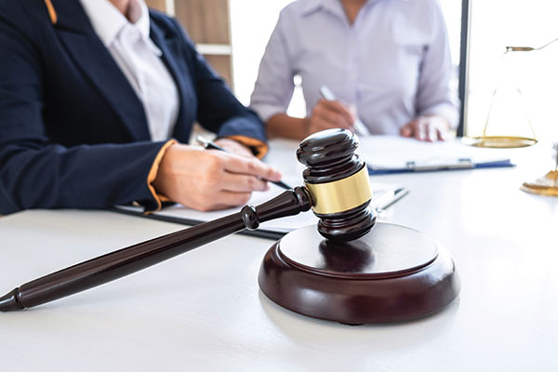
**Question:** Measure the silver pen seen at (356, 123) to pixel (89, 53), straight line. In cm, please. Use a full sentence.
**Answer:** The actual distance between the silver pen seen at (356, 123) and pixel (89, 53) is close to 40 cm.

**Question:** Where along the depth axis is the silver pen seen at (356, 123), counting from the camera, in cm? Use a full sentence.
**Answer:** Seen from the camera, the silver pen seen at (356, 123) lies at a depth of 109 cm.

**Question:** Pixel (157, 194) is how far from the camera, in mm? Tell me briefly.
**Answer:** Pixel (157, 194) lies at roughly 718 mm from the camera.

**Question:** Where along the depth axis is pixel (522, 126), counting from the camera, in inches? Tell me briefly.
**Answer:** The distance from the camera to pixel (522, 126) is 29 in.

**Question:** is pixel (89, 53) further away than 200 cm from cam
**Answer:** no

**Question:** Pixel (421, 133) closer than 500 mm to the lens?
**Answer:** no

